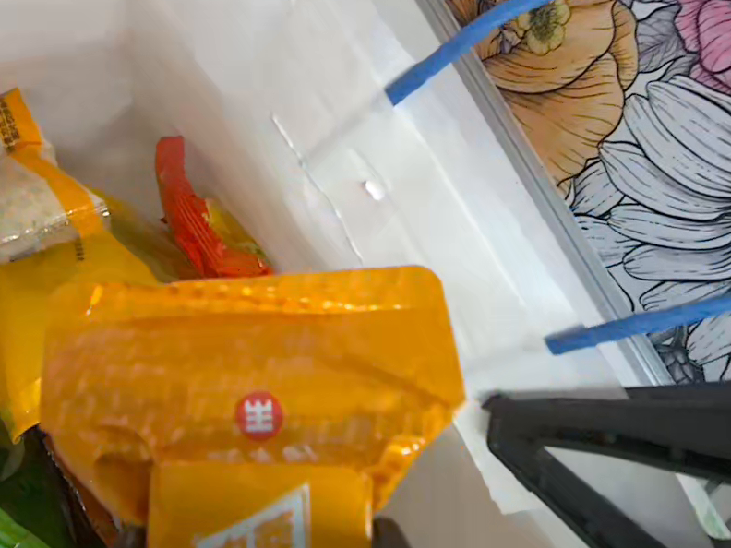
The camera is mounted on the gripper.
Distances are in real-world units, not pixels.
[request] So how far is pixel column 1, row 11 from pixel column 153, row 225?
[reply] Around 12.6 cm
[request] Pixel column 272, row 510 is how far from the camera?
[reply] Around 7.6 cm
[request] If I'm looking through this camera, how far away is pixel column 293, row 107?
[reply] Around 19.2 cm
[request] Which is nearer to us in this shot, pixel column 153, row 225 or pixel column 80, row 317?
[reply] Pixel column 80, row 317
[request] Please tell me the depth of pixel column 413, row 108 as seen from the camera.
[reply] Around 17.2 cm
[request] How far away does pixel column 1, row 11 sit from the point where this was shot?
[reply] Around 19.5 cm
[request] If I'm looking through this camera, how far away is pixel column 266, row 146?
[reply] Around 20.6 cm
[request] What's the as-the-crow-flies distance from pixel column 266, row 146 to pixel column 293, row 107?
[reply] Around 2.0 cm
